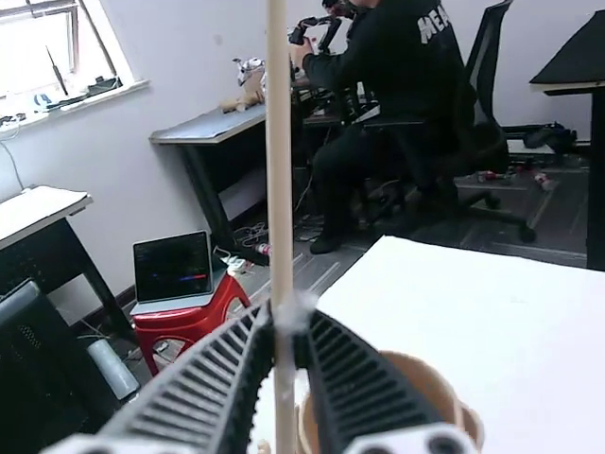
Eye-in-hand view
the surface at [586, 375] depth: 38.2 centimetres
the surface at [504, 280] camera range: 52.0 centimetres
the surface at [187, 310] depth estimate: 117.9 centimetres
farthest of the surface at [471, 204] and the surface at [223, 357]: the surface at [471, 204]
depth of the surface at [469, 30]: 220.8 centimetres
